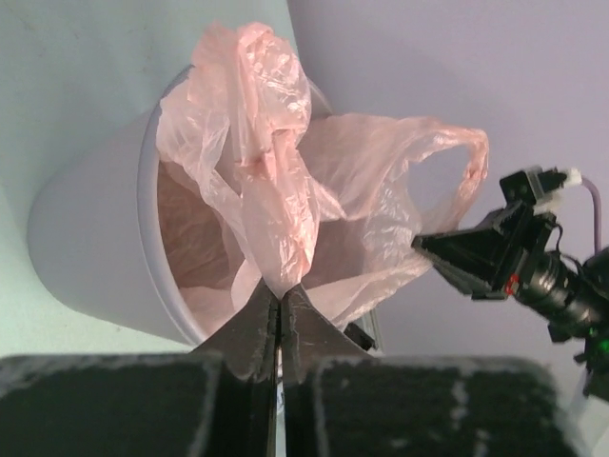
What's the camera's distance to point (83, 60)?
Maybe 18.3 in.
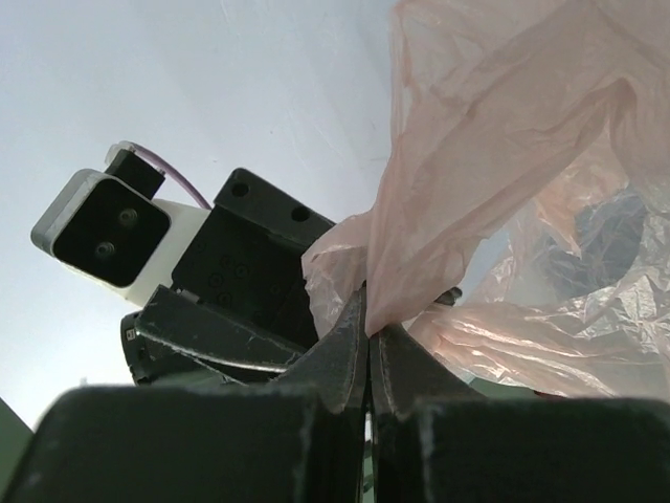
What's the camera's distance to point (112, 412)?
Maybe 1.3 in.
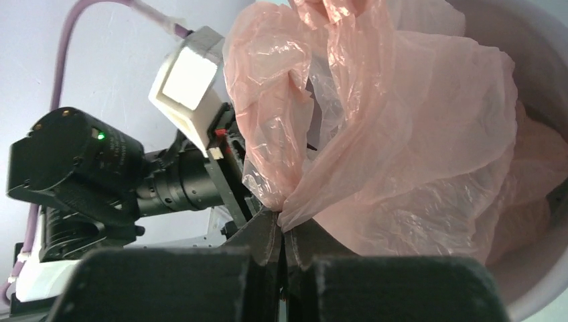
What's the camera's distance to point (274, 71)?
Maybe 4.2 in.
